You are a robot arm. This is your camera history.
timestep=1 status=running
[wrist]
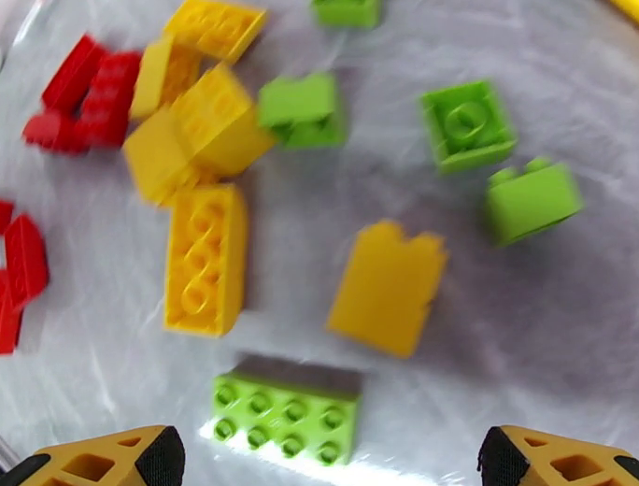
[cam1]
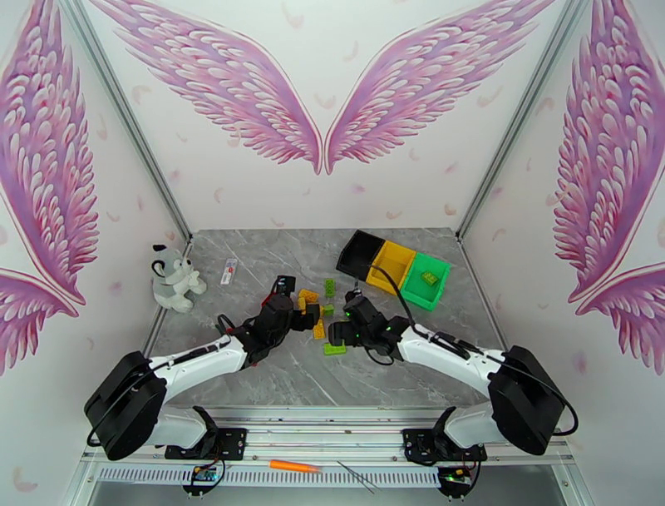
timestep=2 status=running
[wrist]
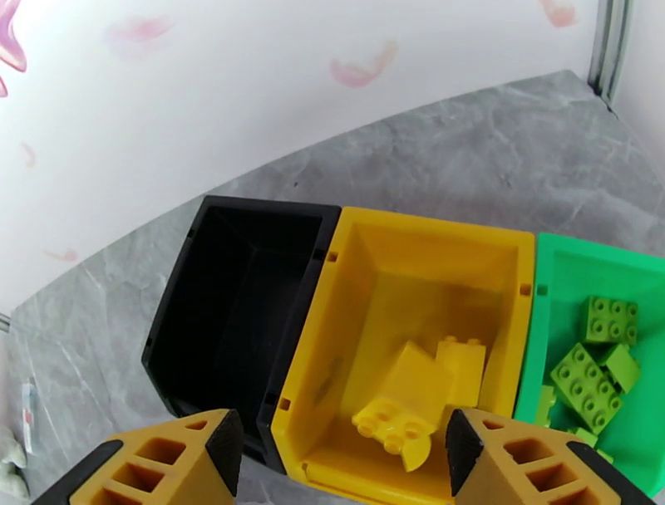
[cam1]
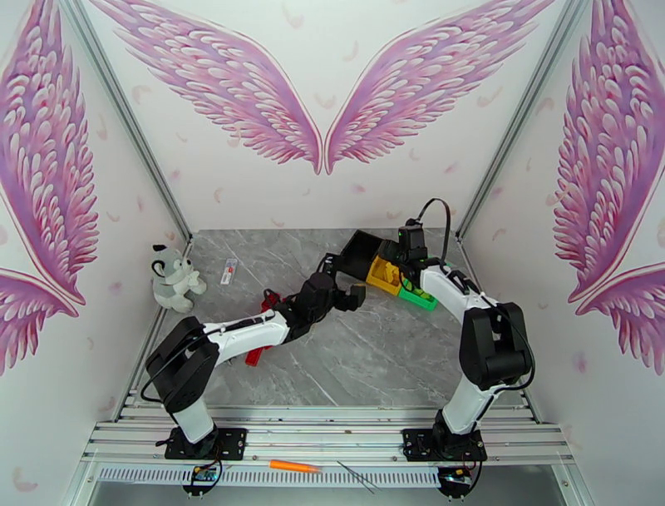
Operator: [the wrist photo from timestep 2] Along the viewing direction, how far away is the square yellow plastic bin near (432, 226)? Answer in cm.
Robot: About 19.8 centimeters.
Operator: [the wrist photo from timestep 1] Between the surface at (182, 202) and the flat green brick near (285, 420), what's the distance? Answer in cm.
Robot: My estimate is 10.6 centimeters.
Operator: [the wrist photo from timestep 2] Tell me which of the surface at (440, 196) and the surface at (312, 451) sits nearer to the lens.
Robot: Going with the surface at (312, 451).
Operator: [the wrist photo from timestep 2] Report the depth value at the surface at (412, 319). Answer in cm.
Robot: Maybe 25.3 centimeters.
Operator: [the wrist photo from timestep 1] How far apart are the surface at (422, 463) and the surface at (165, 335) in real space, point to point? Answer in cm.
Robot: They're about 14.3 centimeters apart.
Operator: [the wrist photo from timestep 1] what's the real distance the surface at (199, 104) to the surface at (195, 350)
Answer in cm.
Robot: Around 11.9 centimeters.
